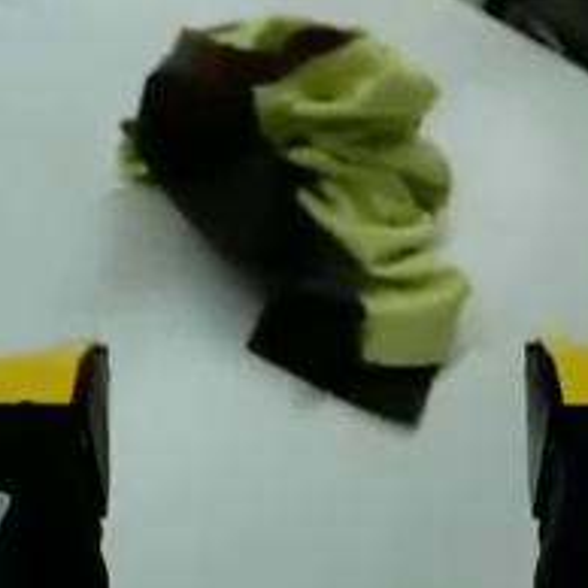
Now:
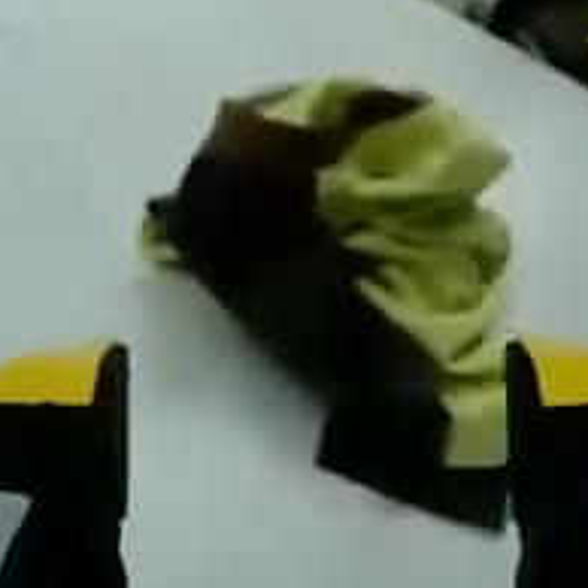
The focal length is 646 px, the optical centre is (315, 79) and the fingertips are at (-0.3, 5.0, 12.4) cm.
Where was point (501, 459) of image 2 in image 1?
[421, 362]
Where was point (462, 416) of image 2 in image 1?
[380, 314]
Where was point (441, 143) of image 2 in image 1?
[371, 72]
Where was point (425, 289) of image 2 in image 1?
[358, 202]
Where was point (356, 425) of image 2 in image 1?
[285, 318]
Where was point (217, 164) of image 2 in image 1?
[175, 84]
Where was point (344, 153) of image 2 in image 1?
[284, 76]
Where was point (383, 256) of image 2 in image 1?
[322, 170]
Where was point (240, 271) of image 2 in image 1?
[194, 177]
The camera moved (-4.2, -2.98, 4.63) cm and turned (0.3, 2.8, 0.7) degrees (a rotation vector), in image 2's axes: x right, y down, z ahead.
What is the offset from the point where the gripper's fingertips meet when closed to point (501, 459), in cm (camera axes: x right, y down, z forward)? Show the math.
In image 1: (421, 362)
Lens distortion: too large to triangulate
Depth ≈ 23.5 cm
Right of the camera ≈ 8.0 cm
Down from the camera ≈ 16.4 cm
Offset = (right, down, depth) - fingertips = (8.0, 16.4, 23.5) - (-0.3, 5.0, 12.4) = (8.3, 11.4, 11.1) cm
Between the fingers? no
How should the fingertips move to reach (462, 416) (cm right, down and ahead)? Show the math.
In image 1: (380, 314)
Lens distortion: too large to triangulate
Depth ≈ 23.5 cm
Right of the camera ≈ 6.0 cm
Down from the camera ≈ 13.9 cm
Offset = (right, down, depth) - fingertips = (6.0, 13.9, 23.5) - (-0.3, 5.0, 12.4) = (6.3, 8.9, 11.1) cm
Between the fingers? no
